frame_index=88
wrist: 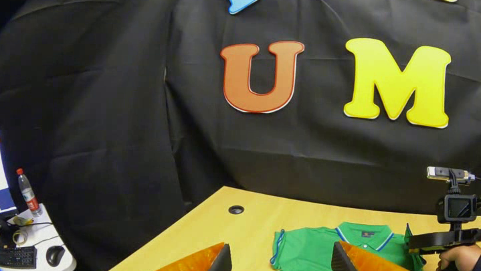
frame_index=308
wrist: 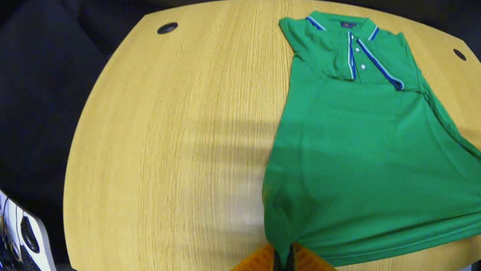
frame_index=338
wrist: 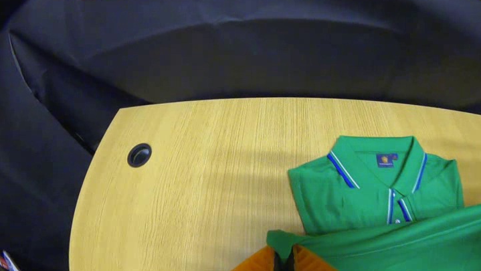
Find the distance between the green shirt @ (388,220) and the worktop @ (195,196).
roughly 0.266 m
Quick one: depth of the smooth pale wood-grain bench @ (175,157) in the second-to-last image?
Roughly 0.292 m.
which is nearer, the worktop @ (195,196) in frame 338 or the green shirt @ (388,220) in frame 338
The green shirt is nearer.
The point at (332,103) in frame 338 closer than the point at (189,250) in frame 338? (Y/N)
N
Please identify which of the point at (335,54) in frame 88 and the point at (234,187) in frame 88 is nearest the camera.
Looks like the point at (335,54) in frame 88.
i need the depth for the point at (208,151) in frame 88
It's 0.857 m away.
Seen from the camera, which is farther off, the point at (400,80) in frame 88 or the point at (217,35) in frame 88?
the point at (217,35) in frame 88
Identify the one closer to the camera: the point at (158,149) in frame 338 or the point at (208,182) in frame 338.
The point at (208,182) in frame 338 sits closer.
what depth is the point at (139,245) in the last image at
0.247 m.
